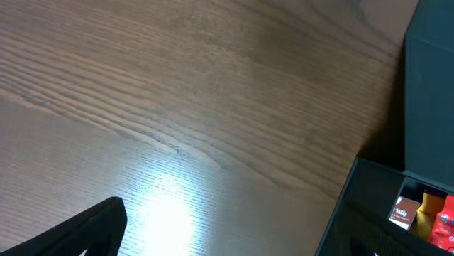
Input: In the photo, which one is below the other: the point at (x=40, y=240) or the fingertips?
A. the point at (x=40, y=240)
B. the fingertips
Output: A
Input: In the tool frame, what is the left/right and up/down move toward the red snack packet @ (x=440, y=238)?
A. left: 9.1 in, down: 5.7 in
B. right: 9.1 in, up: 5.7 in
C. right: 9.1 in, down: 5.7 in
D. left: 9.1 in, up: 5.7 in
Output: C
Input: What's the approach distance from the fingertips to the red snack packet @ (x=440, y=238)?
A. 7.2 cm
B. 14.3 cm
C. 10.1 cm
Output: C
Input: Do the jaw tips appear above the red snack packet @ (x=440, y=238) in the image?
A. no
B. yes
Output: B
